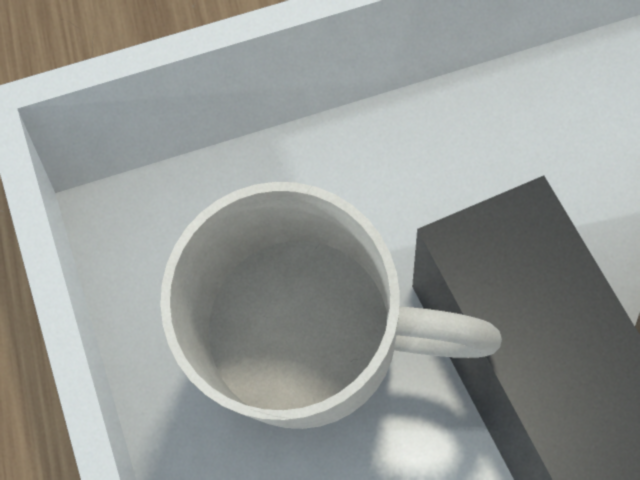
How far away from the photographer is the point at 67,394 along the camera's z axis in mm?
469

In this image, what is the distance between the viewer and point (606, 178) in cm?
58.1

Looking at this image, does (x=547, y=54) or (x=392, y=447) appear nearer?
(x=392, y=447)

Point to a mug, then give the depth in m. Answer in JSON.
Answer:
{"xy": [296, 307], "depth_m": 0.524}

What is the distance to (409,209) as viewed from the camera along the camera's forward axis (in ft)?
1.893

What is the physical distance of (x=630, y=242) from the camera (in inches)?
22.34

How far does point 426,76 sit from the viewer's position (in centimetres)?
60.2

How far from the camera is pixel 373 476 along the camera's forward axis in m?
0.527

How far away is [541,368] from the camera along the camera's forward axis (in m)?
0.485

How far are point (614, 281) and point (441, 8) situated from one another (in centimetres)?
13.6

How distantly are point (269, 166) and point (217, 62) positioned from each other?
67 millimetres

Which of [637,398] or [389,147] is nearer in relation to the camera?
[637,398]

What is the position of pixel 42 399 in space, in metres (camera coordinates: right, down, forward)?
(-0.114, 0.066, 0.548)

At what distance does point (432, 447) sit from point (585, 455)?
0.078m

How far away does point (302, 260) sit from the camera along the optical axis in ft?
1.728

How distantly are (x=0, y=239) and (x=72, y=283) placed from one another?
7.5 cm

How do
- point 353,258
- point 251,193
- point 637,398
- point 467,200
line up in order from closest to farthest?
point 251,193 < point 637,398 < point 353,258 < point 467,200

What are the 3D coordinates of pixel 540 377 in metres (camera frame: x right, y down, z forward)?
(0.080, 0.050, 0.484)
